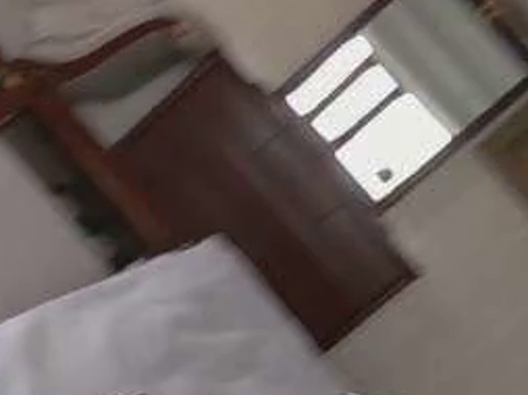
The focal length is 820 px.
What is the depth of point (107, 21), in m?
2.995
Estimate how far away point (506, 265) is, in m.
3.498
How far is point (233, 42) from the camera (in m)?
3.566
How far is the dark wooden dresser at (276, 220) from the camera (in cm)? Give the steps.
Real size ≈ 111.6 cm
Opposite edges: (166, 103), (365, 315)
Size in the image = √((365 − 166)² + (315 − 103)²) = 291 px
Distance = focal length × real size ÷ size in the image = 820 × 111.6 ÷ 291 = 314.5 cm
